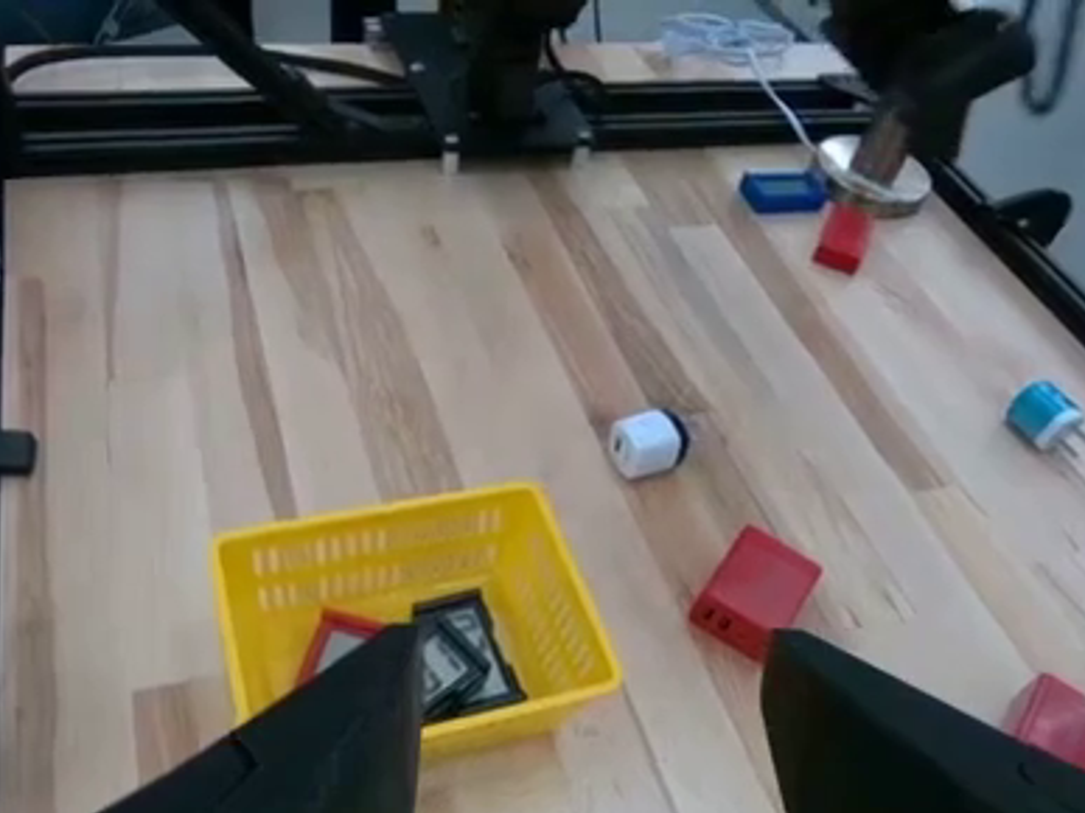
Input: Panning which way, right or left, would carry the red block at 763,584 out of view before it ever reaches the centre? Format: JSON
Output: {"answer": "left"}
Input: Which side of the frame, left or right, holds the yellow basket at 363,562? Format: JSON
Output: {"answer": "left"}
